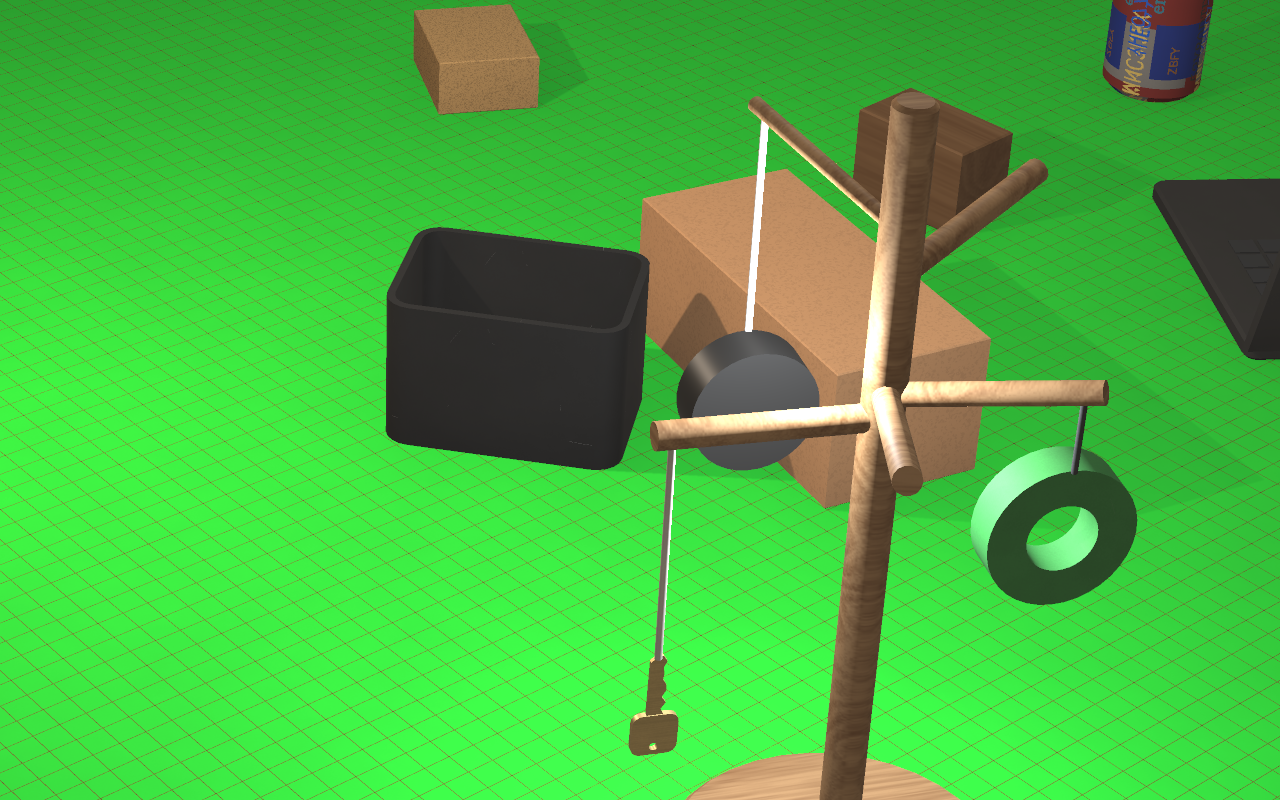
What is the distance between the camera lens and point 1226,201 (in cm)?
197.0

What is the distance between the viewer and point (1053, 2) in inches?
88.94

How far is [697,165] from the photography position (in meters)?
2.003

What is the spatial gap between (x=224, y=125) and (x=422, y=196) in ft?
0.535

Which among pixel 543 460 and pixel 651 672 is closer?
pixel 651 672

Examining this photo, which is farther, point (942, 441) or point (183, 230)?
point (183, 230)

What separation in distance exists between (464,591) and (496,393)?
13.7cm

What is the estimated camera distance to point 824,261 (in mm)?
1720

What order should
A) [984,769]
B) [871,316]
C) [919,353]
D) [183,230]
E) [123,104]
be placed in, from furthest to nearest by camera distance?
1. [123,104]
2. [183,230]
3. [919,353]
4. [984,769]
5. [871,316]

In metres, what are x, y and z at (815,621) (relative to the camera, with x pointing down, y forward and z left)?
(0.114, 1.568, -0.091)

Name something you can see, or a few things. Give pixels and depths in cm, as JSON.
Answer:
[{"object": "box", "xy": [475, 59], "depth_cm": 203.5}]

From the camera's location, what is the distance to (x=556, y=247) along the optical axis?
171.7 cm

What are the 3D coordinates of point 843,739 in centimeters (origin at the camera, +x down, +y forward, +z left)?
(15.0, 134.1, -9.0)

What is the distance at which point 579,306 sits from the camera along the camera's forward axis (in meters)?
1.734

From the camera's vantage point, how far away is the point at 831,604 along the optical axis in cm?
158.2

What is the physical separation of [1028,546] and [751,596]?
323 mm

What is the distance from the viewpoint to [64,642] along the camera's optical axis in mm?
1520

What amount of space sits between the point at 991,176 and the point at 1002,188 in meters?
0.667
